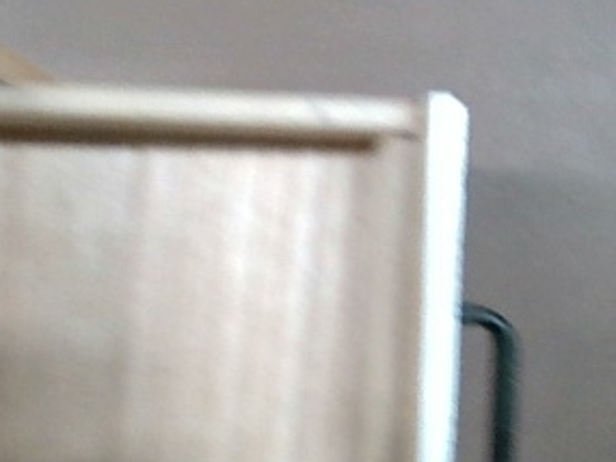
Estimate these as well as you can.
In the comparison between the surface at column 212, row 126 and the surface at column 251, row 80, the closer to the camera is the surface at column 212, row 126.
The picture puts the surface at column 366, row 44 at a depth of 0.464m.
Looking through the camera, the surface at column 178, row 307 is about 0.335m away.
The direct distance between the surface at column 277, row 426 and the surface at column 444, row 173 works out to 0.121m.
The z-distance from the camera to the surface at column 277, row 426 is 0.338m.
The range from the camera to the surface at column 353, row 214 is 0.342m.
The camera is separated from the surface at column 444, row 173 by 0.322m.
